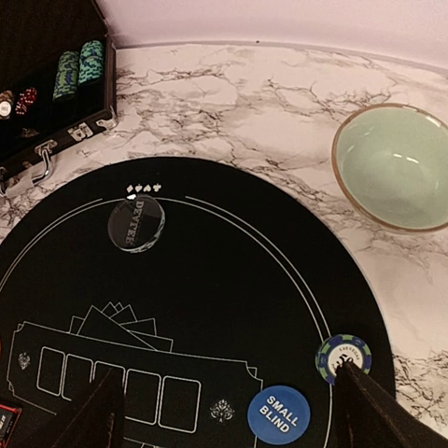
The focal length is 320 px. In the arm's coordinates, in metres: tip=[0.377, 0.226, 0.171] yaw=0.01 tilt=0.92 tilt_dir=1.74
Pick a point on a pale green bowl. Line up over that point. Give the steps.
Pale green bowl: pixel (403, 168)
Spot straight below the gripper: (268, 373)
Offset right in the picture ≈ 0.134 m
Offset up in the picture ≈ 0.157 m
Picture right, in the arm's axes = (cos(yaw), sin(yaw)) = (cos(0.01), sin(0.01)) = (1.000, 0.010)
Picture up, in the arm's axes = (-sin(yaw), cos(yaw)) = (-0.010, 1.000)
Move = offset right · picture right + offset up · picture up = 0.134 · (1.000, 0.010) + 0.157 · (-0.010, 1.000) = (0.132, 0.158) m
Goal = tip + move = (0.377, 0.226) + (0.132, 0.158) = (0.509, 0.384) m
Length of the move = √(0.132² + 0.158²) = 0.206 m
Lined up to begin with (within 0.02 m)? 0.206 ≥ 0.02, so no
